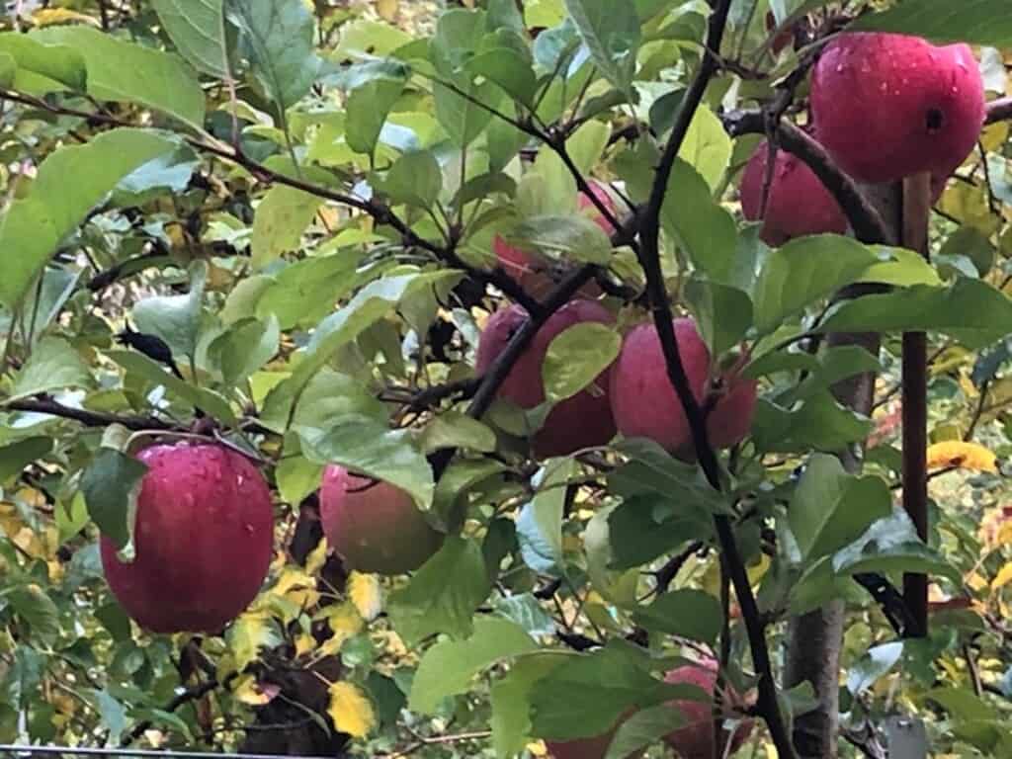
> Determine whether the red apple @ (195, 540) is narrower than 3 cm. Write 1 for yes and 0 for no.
0
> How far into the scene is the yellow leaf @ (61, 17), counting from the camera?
~1.883 m
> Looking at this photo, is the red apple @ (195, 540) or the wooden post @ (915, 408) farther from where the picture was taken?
The wooden post
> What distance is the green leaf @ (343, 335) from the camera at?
~0.899 m
